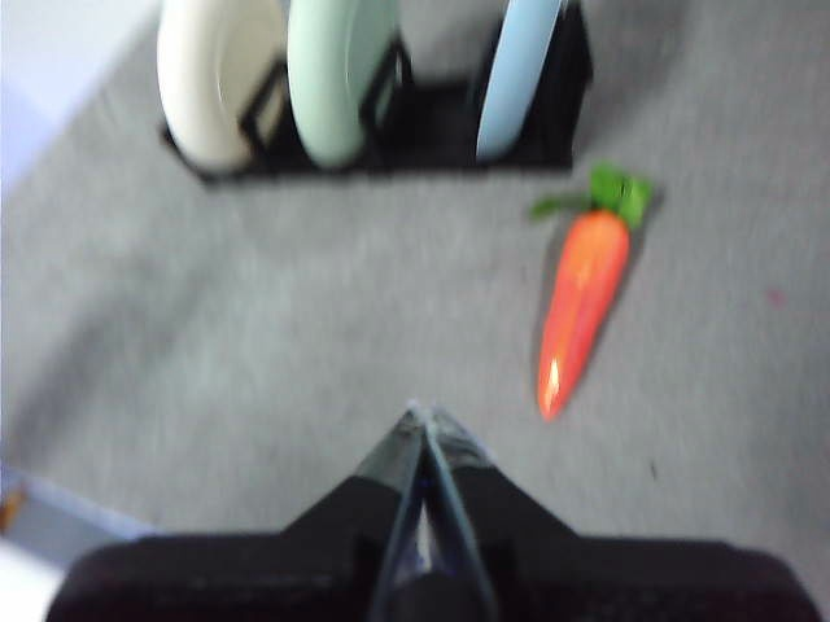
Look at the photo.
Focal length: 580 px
**Question:** what's the in-plane offset to the plate at pixel (528,25) from the tool tip's line
A rough figure will do.
**Answer:** 6 centimetres right, then 10 centimetres up

**Question:** Which way to the carrot at pixel (594,252) from the tool tip, left or right?
**Answer:** Right

**Question:** After a 10 centimetres push forward along its pointing axis, is the end effector still shy of the carrot at pixel (594,252)?
**Answer:** Yes

**Question:** depth of the plate at pixel (528,25)
A rough figure will do.
**Answer:** 35 centimetres

